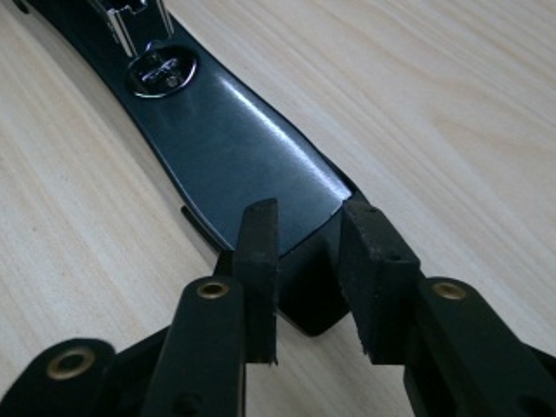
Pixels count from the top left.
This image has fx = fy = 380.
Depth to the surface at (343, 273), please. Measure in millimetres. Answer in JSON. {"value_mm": 93}
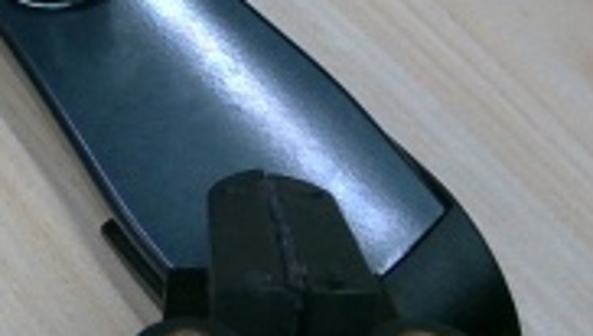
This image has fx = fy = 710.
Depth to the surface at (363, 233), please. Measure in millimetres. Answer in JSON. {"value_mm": 117}
